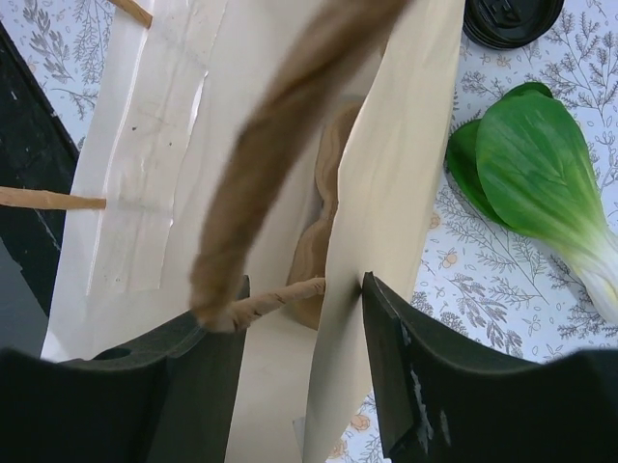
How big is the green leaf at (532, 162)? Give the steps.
Physical size ~ 13.3 cm
Opposite edges: (516, 97), (554, 246)
Size in the image = sqrt((554 - 516)**2 + (246 - 97)**2) = 154 px
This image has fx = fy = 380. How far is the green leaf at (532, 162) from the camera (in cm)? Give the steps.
Depth = focal length * physical size / size in the image = 380 * 13.3 / 154 = 32.8 cm
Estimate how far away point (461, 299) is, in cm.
38.1
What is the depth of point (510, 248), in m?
0.376
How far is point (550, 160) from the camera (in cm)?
30.9
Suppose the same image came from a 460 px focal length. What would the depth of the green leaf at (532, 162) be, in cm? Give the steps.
Depth = focal length * physical size / size in the image = 460 * 13.3 / 154 = 39.7 cm
